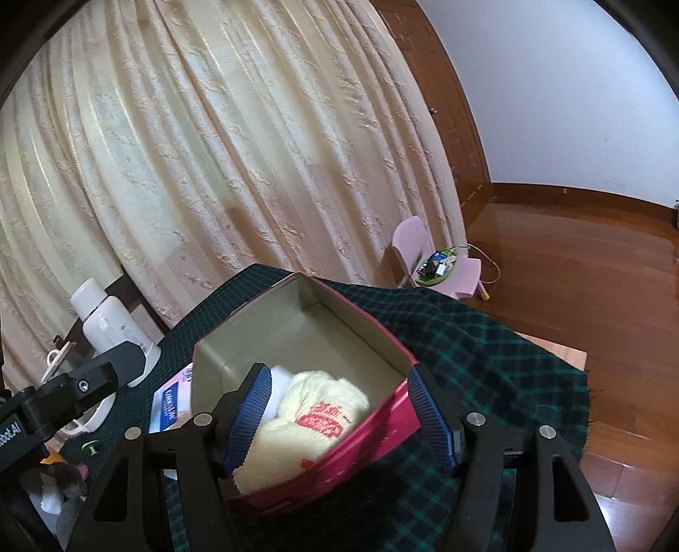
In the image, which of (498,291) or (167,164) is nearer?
(167,164)

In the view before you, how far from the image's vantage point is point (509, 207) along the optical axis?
73.86 inches

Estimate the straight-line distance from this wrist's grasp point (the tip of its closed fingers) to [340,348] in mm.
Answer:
153

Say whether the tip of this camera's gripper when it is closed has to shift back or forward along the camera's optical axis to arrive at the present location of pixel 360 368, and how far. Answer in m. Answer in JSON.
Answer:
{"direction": "forward", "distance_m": 0.117}

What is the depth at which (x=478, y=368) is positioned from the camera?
174mm

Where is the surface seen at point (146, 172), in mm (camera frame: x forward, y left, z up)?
(548, 578, 377)

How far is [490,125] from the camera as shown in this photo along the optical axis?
1588 mm

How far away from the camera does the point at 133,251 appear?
1.726ft

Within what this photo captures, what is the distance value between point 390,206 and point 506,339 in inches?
38.80

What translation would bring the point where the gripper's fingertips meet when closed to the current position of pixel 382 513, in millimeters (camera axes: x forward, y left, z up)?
(2, -27, -107)

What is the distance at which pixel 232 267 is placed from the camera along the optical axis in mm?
713

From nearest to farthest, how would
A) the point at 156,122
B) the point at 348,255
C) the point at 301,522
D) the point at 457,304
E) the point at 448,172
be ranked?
the point at 301,522
the point at 457,304
the point at 156,122
the point at 348,255
the point at 448,172

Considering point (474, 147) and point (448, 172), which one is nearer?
point (448, 172)

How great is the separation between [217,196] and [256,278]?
32.6 cm

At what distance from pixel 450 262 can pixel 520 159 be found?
1572 millimetres

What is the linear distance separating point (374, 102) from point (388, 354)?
1106 millimetres

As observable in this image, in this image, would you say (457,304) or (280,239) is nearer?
(457,304)

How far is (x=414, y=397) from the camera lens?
4.03 inches

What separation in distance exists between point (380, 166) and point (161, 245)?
87.3 centimetres

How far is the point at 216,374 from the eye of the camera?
0.305 meters

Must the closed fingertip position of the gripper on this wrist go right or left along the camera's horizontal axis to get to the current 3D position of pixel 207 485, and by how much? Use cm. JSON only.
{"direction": "left", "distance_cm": 3.4}

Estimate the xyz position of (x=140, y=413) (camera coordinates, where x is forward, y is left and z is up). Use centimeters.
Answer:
(33.1, 35.6, -20.2)

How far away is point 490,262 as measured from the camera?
144.4 cm

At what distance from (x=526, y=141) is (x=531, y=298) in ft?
4.720

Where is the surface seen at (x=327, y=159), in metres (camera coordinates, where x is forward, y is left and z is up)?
(0.848, 0.049, 0.506)

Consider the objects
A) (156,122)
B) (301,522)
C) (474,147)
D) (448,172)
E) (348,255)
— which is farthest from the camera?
(474,147)

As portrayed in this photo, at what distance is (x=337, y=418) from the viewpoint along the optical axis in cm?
16.7
